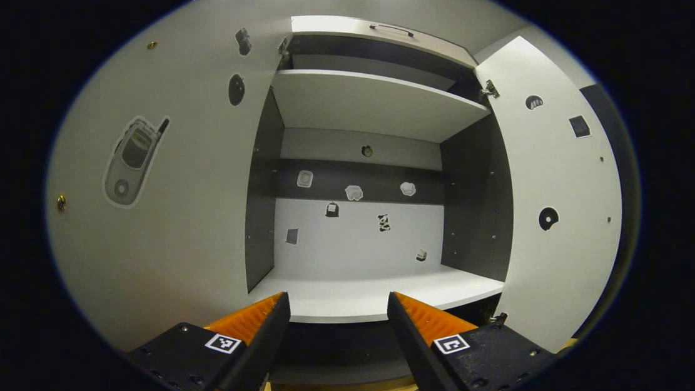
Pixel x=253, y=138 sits 23.4 centimeters from the camera.
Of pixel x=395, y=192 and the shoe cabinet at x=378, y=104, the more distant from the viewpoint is pixel x=395, y=192.
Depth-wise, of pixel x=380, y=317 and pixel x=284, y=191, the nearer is pixel x=380, y=317.
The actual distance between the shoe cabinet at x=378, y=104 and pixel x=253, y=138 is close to 29.2 centimeters.
